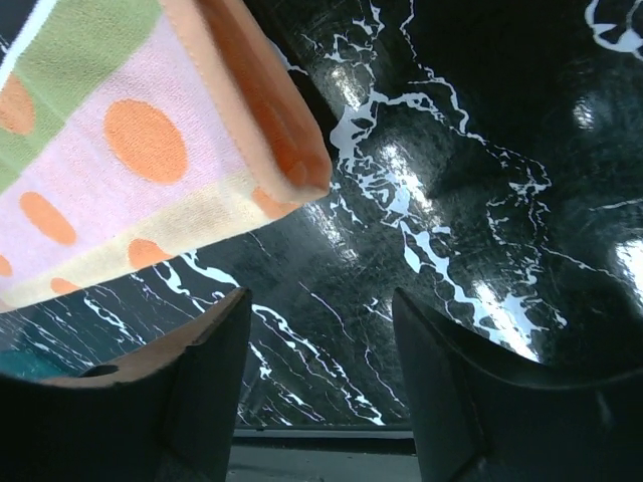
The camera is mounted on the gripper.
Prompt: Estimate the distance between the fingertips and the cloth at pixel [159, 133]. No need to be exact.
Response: 11 cm.

